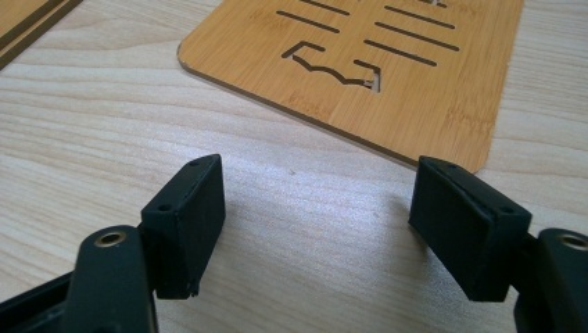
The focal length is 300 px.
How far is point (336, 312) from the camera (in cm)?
9.2
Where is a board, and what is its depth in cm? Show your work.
Position in the image: (384, 68)
Edges: (223, 85), (502, 85)
Size in the image = 502 - 223 = 279 px
Physical size ≈ 12.5 cm
Distance from the camera = focal length · physical size / size in the image = 300 · 12.5 / 279 = 13.4 cm
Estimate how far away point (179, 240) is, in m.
0.06
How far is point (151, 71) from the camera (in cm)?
13.9
